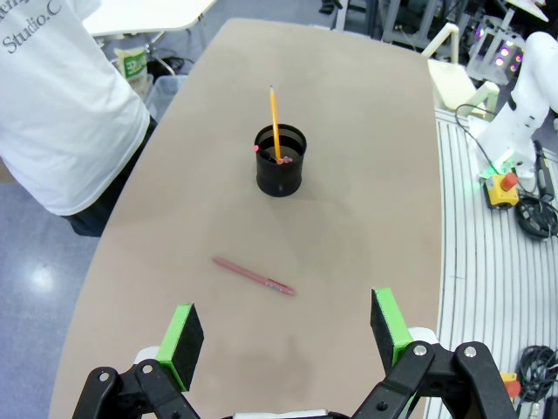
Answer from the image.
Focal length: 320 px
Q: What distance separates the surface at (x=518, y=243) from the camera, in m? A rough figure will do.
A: 0.68 metres
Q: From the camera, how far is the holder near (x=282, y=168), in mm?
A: 482 millimetres
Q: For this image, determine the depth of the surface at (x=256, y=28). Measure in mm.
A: 799 millimetres
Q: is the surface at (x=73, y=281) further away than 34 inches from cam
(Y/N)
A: Y
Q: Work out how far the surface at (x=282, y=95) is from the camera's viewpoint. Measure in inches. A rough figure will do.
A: 27 inches
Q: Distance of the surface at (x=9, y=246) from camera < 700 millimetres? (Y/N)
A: N
